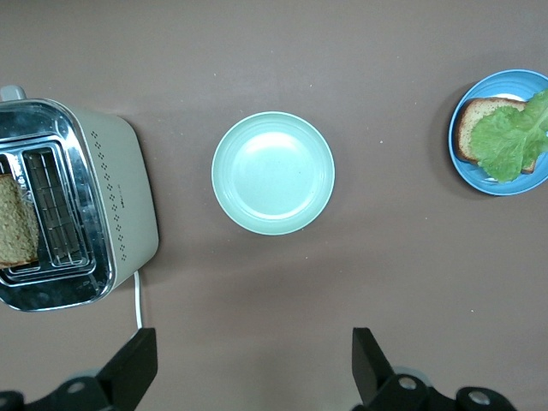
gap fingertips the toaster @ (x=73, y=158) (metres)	0.33
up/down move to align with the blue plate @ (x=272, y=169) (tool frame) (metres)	up: 0.09
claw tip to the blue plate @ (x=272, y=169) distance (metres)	0.41
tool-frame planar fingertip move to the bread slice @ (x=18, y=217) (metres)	left: 0.29, then up: 0.03
